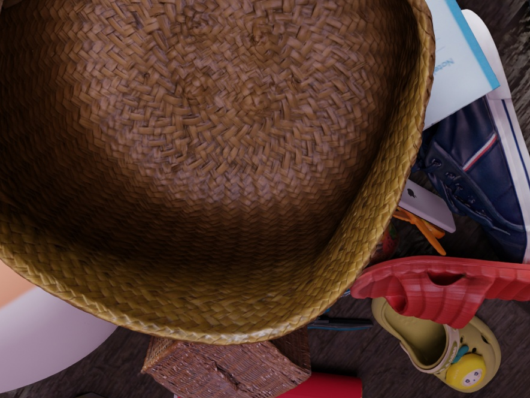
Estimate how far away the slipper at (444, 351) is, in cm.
65.7
